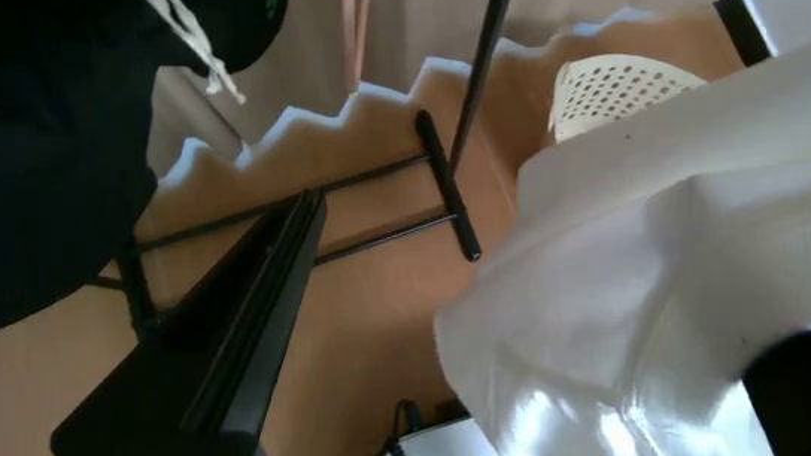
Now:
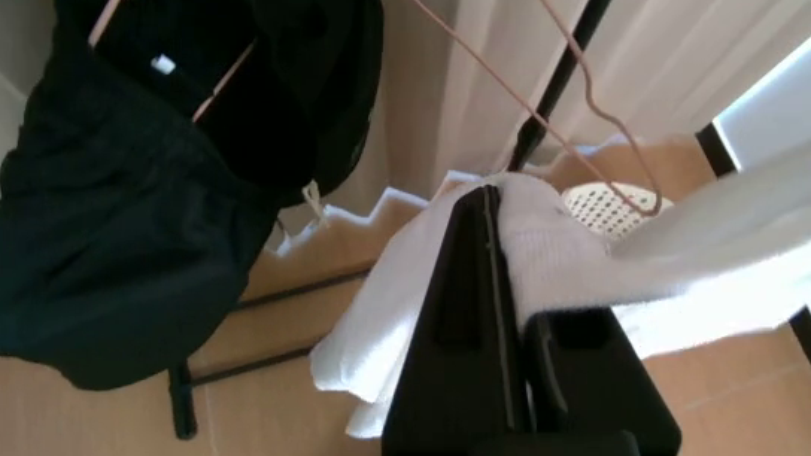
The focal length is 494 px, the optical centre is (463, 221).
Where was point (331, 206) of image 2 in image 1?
[292, 107]
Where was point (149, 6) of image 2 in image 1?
out of view
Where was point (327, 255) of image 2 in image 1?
[295, 165]
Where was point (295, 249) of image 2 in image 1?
[259, 161]
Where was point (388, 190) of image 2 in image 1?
[361, 85]
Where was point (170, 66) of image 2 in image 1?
out of view
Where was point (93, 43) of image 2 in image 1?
out of view
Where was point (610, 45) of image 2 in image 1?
out of view
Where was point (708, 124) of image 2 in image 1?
out of view
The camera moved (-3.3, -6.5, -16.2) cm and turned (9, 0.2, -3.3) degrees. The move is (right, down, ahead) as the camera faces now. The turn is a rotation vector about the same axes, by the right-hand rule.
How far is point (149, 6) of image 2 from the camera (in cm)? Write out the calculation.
Match in image 1: out of view, so can't triangulate
Depth by eye ≈ 33.4 cm
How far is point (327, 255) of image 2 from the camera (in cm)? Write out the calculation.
Match in image 1: (295, 165)
Lens distortion: small
With the camera's turn undone = (295, 165) rotated by (-9, -0.2, 3.3) degrees = (295, 233)
Shift in x = 295 − 327 = -32 px
Pixels from centre = 295 − 463 = -168 px
Depth = (focal length × move right − pixels from centre × move ahead) ÷ shift = (494 × (-3.3) − (-168) × (-16.2)) ÷ (-32) = (-1630.2 − 2721.6) ÷ (-32) = -4351.8 ÷ (-32) = 136.0 cm
